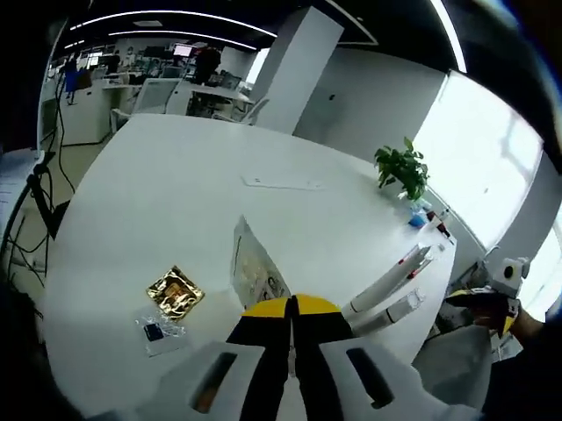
> Is the surface at (396, 175) nearer the camera than the sachet at (255, 274) is?
No.
> Is the surface at (368, 296) nearer the camera than the surface at (152, 100) is?
Yes.
> Is the surface at (429, 206) nearer the camera than the surface at (421, 314) is?
No.
> Is the surface at (359, 95) nearer the camera than the surface at (400, 212) is?
No.
> How much is the distance from the sachet at (255, 274) to the surface at (400, 212), in inches? Tell me briefly.
Looks like 38.3 inches.
